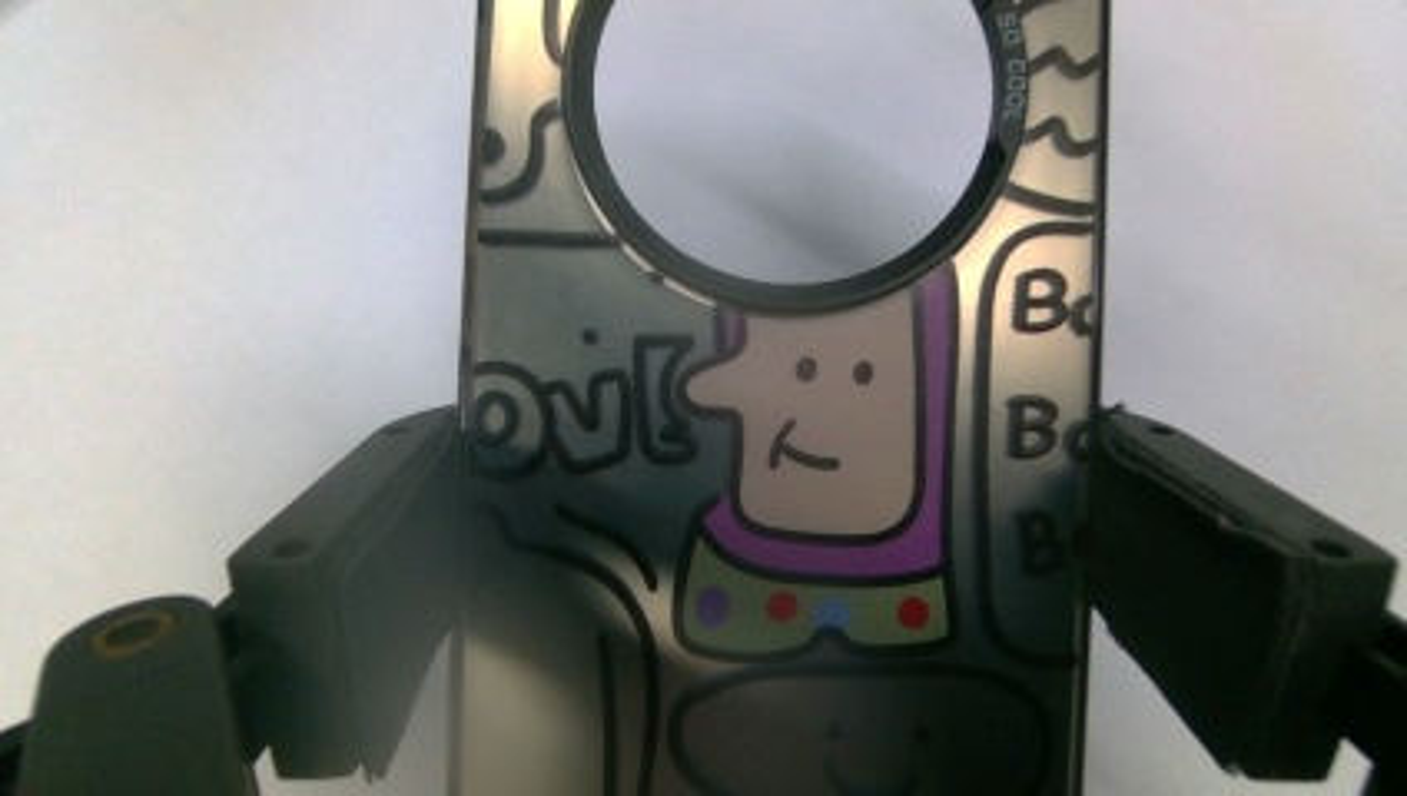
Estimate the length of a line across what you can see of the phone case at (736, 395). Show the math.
True size ≈ 6.8 cm
Edges: (462, 389), (1092, 405)
Size in the image = √((1092 − 462)² + (405 − 389)²) = 630 px
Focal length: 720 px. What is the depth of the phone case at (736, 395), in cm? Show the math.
Depth = focal length × true size / size in the image = 720 × 6.8 / 630 = 7.8 cm
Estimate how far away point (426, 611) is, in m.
0.076
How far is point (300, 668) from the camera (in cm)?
6.0
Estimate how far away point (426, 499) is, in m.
0.074
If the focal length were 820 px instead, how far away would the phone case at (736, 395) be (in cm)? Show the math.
Depth = focal length × true size / size in the image = 820 × 6.8 / 630 = 8.9 cm
